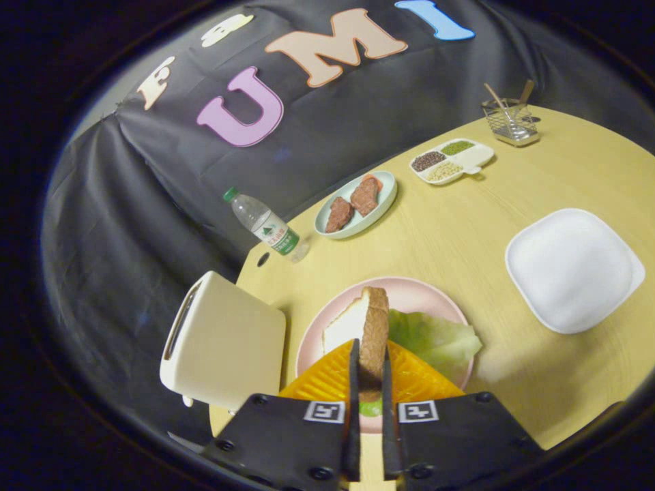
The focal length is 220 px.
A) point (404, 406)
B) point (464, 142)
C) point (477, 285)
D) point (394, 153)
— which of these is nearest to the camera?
point (404, 406)

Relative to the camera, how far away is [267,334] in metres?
0.304

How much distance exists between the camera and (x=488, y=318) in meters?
0.160

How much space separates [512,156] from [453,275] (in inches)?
11.94

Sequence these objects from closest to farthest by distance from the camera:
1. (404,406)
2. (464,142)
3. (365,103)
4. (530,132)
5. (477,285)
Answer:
1. (404,406)
2. (477,285)
3. (530,132)
4. (464,142)
5. (365,103)

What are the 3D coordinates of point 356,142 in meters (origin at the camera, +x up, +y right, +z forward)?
(0.390, 0.078, 0.661)

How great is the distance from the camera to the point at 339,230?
1.488ft

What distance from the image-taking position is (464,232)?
0.821 feet

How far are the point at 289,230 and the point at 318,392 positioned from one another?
1.354 ft

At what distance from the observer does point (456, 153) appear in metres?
0.371

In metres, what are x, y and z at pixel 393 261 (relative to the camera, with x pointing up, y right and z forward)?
(-0.026, 0.092, 0.303)

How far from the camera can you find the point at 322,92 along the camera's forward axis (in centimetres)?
54.8

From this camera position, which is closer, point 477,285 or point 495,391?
point 495,391

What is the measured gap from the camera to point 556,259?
0.133 meters

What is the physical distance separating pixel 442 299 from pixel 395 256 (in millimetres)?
125

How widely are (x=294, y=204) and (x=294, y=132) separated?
0.997 feet

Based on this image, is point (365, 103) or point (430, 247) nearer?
point (430, 247)

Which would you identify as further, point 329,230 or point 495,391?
point 329,230

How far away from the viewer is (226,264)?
0.875 meters

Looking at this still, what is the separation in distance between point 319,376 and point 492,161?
44.6 centimetres

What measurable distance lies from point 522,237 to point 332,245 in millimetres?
334

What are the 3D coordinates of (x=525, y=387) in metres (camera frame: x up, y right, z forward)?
(-0.135, 0.151, 0.087)

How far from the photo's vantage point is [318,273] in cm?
40.8
